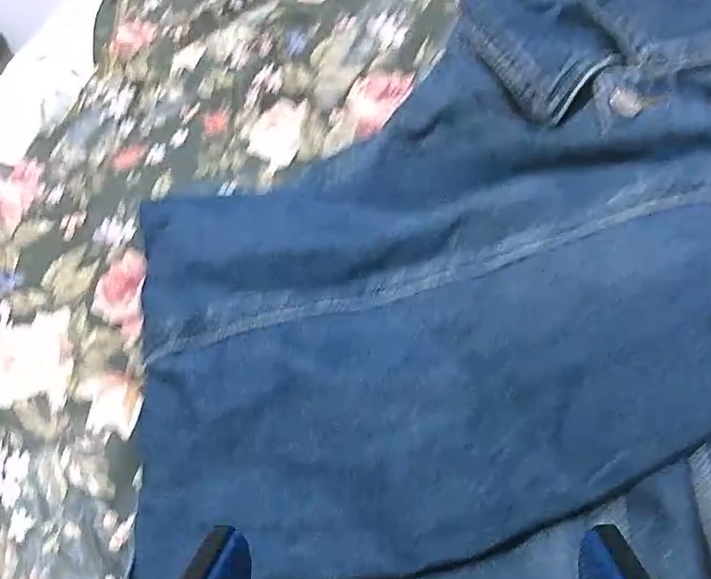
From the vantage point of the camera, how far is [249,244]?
0.25 m

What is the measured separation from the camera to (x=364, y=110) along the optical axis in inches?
12.60

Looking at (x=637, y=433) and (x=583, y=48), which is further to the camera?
(x=583, y=48)

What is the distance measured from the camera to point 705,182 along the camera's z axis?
19.4 cm

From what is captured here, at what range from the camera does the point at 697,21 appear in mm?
225

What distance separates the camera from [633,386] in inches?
6.11

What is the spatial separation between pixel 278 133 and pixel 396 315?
0.17m

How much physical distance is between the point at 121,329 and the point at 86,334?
0.062 ft

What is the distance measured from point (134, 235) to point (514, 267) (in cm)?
22.0

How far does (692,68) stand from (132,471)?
33.1 cm

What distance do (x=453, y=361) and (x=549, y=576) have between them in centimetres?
8.7

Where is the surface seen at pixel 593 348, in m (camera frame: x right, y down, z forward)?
(0.080, 0.018, 0.171)

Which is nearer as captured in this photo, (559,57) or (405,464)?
(405,464)

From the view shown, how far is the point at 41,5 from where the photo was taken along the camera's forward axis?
47.92 inches

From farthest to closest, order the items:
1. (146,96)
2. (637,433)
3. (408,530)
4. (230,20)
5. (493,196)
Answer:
(230,20), (146,96), (493,196), (408,530), (637,433)

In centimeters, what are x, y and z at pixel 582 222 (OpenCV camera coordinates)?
(9.0, -3.0, 20.7)

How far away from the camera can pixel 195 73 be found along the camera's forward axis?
0.38 m

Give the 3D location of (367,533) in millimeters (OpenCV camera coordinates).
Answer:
(3, 83, 174)

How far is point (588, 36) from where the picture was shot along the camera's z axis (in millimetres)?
251

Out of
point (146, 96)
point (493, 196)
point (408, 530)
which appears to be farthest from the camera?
point (146, 96)

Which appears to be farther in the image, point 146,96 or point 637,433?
point 146,96

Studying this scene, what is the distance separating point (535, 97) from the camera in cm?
25.2

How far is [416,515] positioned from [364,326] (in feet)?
0.27
